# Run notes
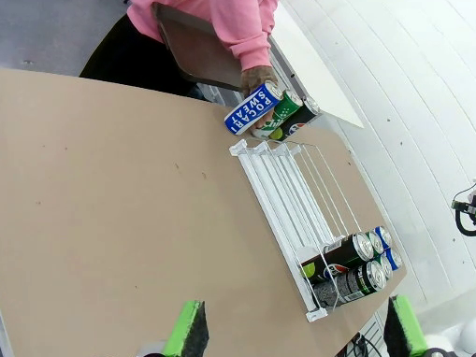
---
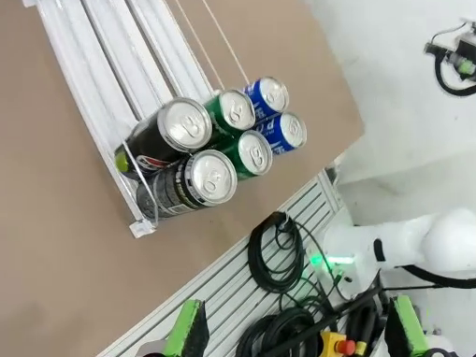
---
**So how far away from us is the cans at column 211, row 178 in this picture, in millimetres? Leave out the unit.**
325

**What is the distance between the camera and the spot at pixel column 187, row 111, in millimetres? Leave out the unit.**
326

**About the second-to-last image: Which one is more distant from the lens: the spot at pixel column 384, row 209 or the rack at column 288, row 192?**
spot at pixel column 384, row 209

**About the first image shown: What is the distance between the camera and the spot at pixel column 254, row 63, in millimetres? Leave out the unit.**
756

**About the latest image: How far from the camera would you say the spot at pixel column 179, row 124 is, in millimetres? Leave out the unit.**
316

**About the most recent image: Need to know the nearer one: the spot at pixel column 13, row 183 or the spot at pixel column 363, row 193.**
spot at pixel column 13, row 183

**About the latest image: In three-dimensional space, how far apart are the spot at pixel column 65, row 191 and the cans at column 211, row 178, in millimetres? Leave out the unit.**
186

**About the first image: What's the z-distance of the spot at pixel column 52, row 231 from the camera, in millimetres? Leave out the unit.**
359

